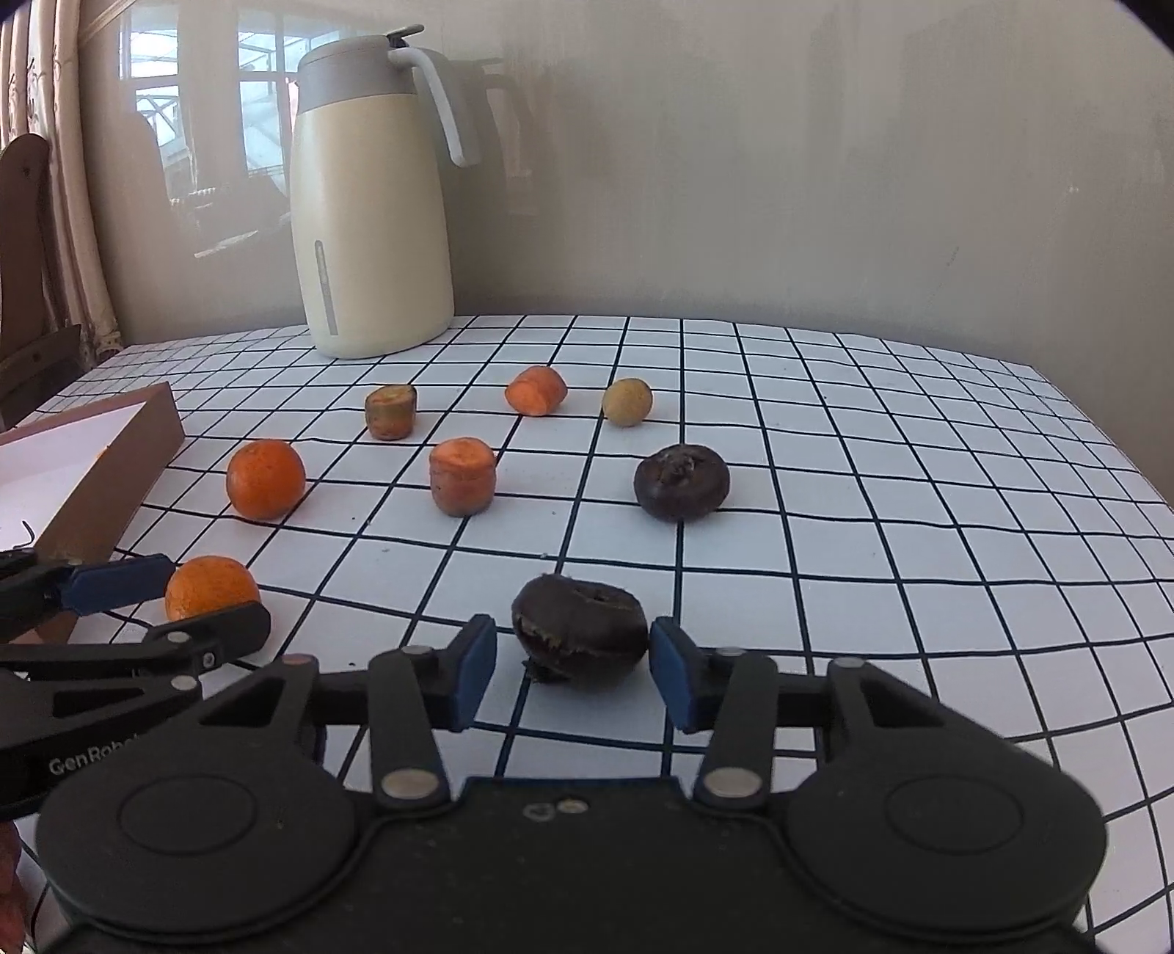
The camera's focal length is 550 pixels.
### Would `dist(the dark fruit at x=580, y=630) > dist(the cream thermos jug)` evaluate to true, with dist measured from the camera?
no

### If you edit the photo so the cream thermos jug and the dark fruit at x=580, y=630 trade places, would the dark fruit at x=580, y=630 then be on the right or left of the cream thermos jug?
left

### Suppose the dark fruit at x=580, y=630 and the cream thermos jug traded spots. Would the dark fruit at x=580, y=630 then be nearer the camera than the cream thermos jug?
no

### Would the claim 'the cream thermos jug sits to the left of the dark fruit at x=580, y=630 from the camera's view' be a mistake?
no

